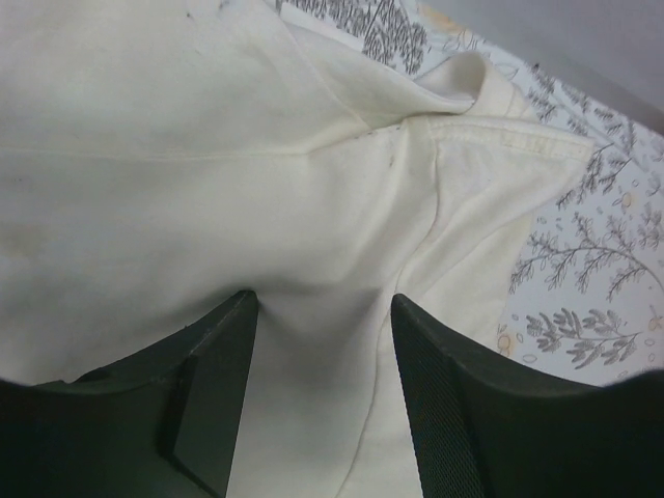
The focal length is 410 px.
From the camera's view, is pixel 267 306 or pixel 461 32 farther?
pixel 461 32

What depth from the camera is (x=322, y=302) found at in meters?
0.158

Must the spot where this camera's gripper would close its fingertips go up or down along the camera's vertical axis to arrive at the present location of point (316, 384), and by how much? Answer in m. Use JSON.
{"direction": "down", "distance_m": 0.034}

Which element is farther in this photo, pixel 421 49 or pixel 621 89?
pixel 621 89

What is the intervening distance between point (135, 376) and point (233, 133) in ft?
0.312

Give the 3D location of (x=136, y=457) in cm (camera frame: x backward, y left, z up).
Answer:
(-6.2, 2.9, -3.1)

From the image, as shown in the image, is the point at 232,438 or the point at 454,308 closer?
the point at 232,438

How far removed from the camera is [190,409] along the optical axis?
0.081 metres

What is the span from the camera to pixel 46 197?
0.394ft

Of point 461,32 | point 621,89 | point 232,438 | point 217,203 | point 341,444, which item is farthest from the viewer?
point 621,89

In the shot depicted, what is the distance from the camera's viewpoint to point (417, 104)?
16.6cm

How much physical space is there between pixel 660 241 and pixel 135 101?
32.2cm

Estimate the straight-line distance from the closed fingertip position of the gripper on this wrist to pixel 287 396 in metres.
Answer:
0.040

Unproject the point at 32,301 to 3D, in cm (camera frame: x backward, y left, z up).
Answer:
(-12.0, 8.7, -1.4)

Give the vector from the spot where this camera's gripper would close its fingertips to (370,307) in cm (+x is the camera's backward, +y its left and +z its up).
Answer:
(-1.6, -2.0, -0.4)

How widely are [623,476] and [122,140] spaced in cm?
14.1

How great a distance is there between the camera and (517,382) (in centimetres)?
7.0

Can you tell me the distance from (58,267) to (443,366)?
11.3 centimetres

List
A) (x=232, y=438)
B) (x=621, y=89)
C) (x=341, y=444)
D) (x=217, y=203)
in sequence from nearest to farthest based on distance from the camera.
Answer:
(x=232, y=438)
(x=217, y=203)
(x=341, y=444)
(x=621, y=89)

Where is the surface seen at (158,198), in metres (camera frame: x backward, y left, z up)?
(-0.133, 0.055, 0.018)

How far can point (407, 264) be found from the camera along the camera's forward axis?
0.172 metres

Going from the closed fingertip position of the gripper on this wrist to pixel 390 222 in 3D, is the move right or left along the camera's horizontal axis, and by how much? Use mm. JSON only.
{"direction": "right", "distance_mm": 29}

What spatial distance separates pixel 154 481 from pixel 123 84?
0.377ft

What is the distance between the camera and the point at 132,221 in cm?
13.0

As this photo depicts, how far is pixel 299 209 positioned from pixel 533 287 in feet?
0.479

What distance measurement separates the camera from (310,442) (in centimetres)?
16.3

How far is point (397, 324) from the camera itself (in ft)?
0.437
